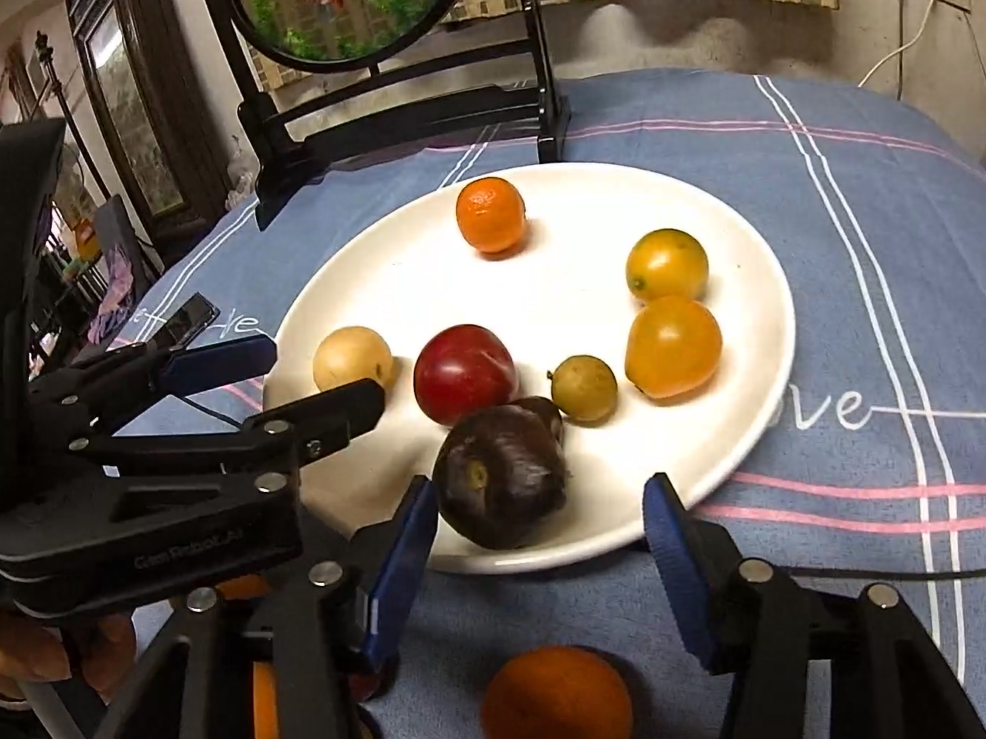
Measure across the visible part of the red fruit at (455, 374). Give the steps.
True span ≈ 4.0 cm
Edges: (414, 392), (508, 352)
Apparent span = √((508 - 414)² + (392 - 352)²) = 102 px
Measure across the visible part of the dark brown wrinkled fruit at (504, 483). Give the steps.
True span ≈ 4.4 cm
Edges: (486, 408), (520, 546)
Apparent span = √((520 - 486)² + (546 - 408)²) = 142 px
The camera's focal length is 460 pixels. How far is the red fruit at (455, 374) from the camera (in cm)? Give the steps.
Distance from the camera = focal length · true span / apparent span = 460 · 4.0 / 102 = 18.0 cm
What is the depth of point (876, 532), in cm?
12.4
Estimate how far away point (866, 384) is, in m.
0.161
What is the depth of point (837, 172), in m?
0.259
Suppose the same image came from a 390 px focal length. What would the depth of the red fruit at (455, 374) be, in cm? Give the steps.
Distance from the camera = focal length · true span / apparent span = 390 · 4.0 / 102 = 15.3 cm
